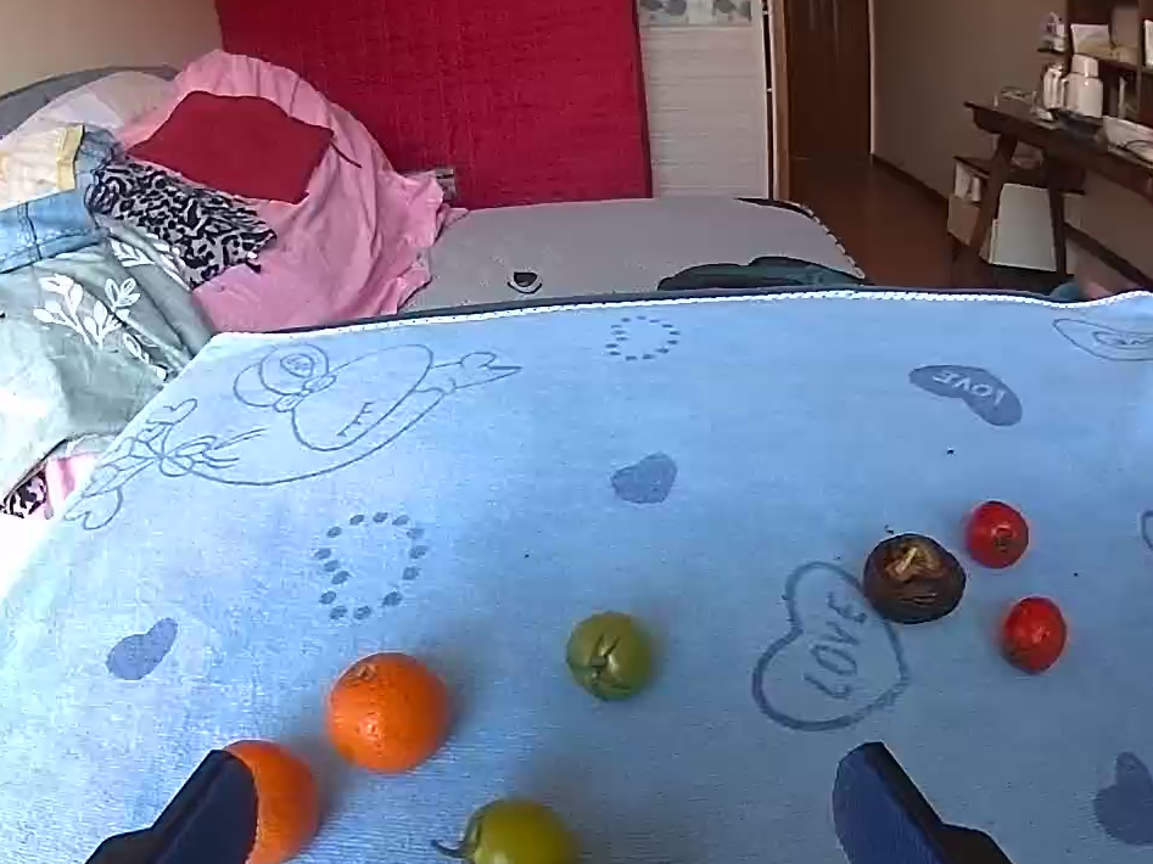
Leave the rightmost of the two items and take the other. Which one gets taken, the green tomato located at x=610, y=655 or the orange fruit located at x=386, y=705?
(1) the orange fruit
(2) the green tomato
1
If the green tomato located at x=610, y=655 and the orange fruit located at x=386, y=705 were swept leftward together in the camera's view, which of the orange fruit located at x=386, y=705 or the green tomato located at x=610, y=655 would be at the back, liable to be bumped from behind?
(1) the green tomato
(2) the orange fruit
1
